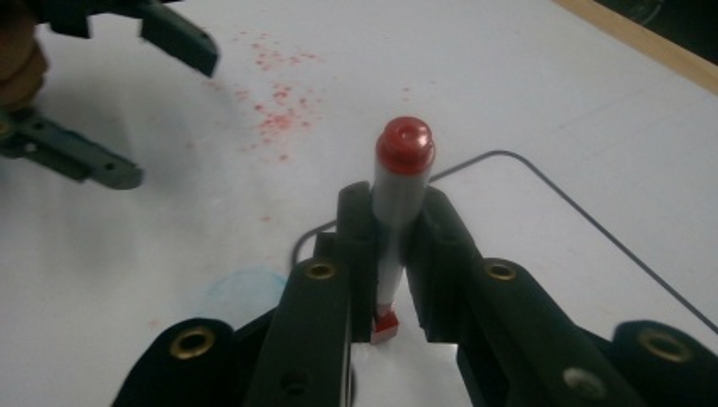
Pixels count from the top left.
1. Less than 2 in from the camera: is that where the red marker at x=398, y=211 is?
No
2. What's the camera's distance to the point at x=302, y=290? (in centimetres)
6.7 cm
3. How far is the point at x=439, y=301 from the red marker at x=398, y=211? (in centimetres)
2.2 cm
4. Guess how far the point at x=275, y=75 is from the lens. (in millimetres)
272 mm
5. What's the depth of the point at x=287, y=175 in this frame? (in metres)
0.215 m
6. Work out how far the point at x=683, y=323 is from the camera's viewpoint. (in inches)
6.9 in
